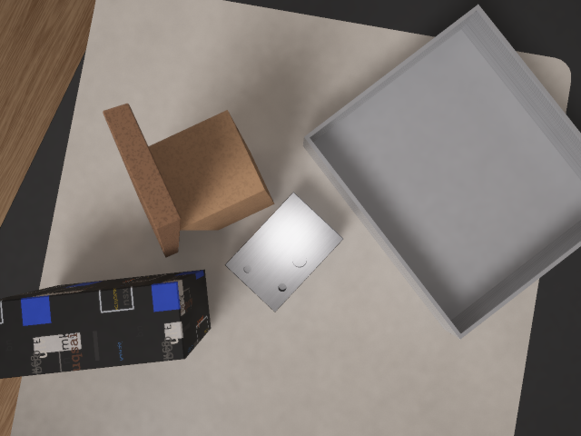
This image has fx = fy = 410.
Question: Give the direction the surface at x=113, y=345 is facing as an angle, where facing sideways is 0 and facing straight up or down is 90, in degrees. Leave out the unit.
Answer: 90

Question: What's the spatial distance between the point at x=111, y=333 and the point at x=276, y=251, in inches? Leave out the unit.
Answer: 4.9

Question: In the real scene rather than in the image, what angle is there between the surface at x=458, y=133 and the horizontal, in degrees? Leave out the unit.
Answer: 0

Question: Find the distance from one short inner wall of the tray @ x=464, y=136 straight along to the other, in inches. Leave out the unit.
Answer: 7.2

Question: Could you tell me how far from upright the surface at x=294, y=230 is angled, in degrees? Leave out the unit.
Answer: 90

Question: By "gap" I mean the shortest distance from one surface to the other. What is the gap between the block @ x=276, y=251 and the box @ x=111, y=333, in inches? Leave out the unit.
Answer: 0.8

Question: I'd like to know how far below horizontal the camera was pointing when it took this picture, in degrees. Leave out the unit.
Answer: 88

